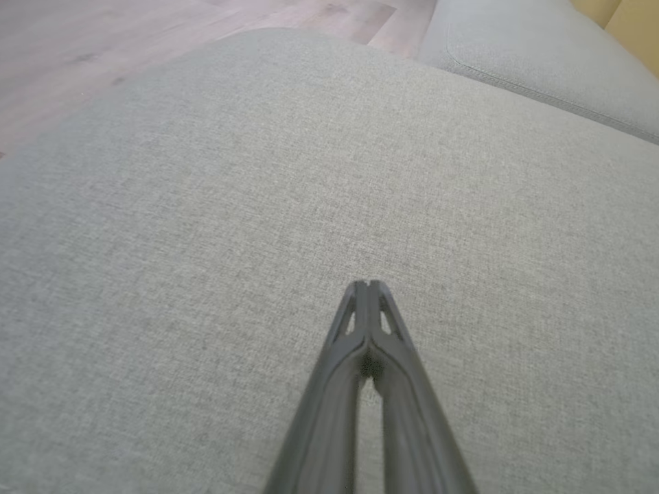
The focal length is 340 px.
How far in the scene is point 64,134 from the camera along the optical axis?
0.22 metres

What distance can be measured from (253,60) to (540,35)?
2.057 feet

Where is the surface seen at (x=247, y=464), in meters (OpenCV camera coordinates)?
(-0.029, 0.076, 0.115)

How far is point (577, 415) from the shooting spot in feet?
0.42

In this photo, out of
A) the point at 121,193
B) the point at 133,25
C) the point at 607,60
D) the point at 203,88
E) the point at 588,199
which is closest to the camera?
the point at 121,193

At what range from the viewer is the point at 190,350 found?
135 mm

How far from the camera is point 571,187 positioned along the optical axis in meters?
0.22

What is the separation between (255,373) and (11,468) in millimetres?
84

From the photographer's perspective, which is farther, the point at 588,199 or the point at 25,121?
the point at 25,121

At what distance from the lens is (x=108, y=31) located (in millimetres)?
1146

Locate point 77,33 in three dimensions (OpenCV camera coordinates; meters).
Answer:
(-0.780, -0.661, 1.105)

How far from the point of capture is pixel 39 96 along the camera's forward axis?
0.86m

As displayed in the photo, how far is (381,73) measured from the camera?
12.64 inches

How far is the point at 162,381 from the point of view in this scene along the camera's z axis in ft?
0.42

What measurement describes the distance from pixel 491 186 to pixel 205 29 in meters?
1.41

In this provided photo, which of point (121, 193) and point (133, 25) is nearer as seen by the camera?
point (121, 193)

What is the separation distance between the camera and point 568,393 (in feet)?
0.44

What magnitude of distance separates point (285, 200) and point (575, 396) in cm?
16.9

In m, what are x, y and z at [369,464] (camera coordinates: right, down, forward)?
(0.014, 0.077, 0.114)

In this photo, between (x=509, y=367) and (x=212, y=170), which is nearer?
(x=509, y=367)

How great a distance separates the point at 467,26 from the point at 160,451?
2.525ft

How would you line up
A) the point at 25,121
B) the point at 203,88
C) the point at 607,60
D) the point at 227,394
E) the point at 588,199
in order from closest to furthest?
the point at 227,394 → the point at 588,199 → the point at 203,88 → the point at 607,60 → the point at 25,121

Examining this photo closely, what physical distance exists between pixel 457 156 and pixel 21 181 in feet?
0.84
